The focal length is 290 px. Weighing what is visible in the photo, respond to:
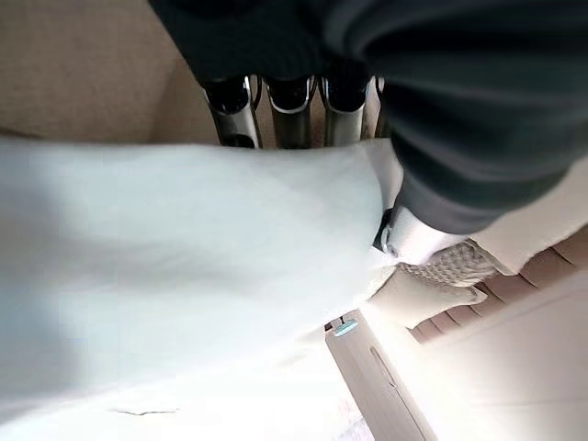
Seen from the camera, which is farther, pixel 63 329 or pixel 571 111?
pixel 63 329

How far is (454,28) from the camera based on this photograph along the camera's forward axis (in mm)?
65

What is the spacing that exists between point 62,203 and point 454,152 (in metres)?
0.162

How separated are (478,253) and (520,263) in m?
0.131

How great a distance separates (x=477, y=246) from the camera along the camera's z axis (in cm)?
95.4

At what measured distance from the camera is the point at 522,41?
63 mm

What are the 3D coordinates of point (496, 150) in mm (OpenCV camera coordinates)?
(57, -25, 84)

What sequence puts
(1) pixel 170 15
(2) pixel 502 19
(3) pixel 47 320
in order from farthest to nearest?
(3) pixel 47 320 → (1) pixel 170 15 → (2) pixel 502 19

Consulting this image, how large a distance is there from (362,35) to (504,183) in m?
0.065

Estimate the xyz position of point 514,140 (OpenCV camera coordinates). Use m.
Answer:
(0.060, -0.027, 0.080)

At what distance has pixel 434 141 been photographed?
0.299 ft

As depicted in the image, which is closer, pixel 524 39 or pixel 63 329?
pixel 524 39

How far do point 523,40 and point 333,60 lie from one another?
52 millimetres

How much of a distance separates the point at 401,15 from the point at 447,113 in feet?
0.096

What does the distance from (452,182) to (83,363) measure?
0.173 m

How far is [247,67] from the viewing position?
10.4cm

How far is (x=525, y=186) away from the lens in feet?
0.316

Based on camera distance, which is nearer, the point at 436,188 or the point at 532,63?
the point at 532,63

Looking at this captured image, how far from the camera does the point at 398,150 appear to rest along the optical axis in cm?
10.8

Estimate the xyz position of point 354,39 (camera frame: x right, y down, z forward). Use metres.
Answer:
(0.015, -0.053, 0.078)

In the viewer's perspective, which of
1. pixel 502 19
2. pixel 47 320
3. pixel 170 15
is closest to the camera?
pixel 502 19

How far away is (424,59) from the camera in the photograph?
0.073m

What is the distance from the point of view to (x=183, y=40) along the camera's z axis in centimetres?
9.5
